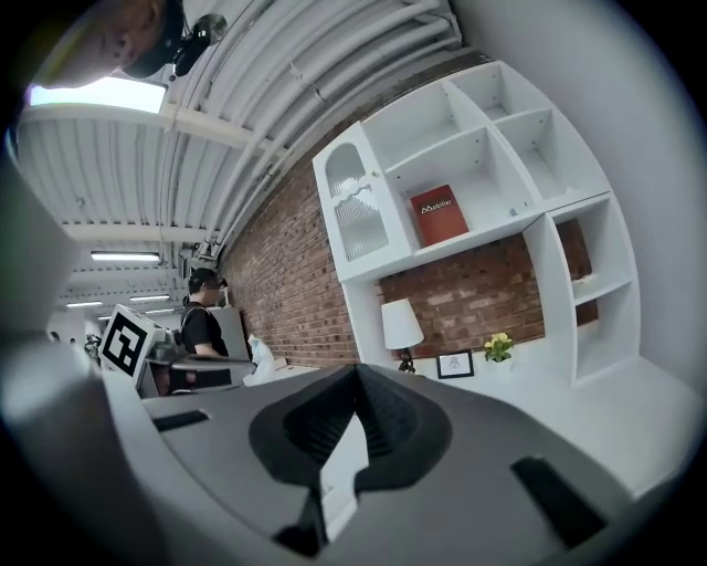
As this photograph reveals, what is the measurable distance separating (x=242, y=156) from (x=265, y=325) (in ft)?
5.73

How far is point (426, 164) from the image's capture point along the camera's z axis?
53.0cm

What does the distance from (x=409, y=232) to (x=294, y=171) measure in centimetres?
149.6

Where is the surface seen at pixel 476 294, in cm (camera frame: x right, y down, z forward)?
(53.7, 6.2, 66.0)

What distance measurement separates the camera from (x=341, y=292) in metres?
1.10

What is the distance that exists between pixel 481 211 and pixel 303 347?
5.035 ft

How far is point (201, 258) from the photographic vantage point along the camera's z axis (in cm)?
254.1

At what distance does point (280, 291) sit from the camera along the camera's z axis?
1.55 m

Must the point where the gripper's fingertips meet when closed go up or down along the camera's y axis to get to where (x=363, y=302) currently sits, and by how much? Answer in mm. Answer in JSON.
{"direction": "down", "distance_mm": 44}

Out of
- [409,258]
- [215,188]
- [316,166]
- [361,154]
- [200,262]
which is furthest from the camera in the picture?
[200,262]

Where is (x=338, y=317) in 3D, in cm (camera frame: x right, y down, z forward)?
(-12.2, 25.2, 112.5)

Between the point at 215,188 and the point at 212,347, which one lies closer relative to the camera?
the point at 212,347

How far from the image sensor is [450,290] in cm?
72.7

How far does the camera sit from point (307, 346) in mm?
1337

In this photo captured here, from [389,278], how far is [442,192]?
0.49 meters

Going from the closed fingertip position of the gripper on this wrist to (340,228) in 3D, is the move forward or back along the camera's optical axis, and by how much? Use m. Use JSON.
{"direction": "forward", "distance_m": 0.550}

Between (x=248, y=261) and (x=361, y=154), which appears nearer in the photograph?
(x=361, y=154)

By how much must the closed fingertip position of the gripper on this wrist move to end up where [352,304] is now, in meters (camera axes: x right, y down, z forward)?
(-0.008, 0.043, 0.565)

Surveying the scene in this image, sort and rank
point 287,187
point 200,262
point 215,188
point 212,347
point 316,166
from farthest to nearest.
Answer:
point 200,262 → point 215,188 → point 287,187 → point 212,347 → point 316,166

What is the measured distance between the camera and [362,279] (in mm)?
715

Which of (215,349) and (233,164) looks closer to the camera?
(215,349)

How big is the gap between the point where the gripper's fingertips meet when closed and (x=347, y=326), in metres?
1.01

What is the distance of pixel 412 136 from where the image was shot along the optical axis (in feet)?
2.28

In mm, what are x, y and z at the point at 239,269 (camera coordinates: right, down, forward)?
(-1804, -178, 2282)

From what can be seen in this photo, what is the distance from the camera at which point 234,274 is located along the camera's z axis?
7.981ft

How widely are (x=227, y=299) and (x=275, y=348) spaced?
6.069 ft

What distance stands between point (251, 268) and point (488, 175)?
7.973 ft
